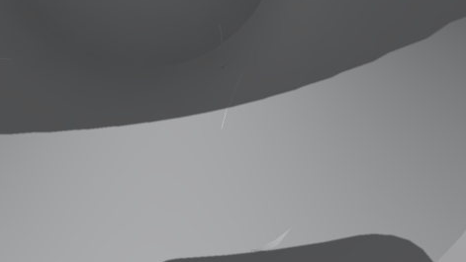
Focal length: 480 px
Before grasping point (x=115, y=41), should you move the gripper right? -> No
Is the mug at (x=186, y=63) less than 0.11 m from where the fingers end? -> Yes
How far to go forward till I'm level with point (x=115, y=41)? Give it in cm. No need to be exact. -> 4 cm
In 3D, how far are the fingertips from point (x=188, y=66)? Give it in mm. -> 50 mm
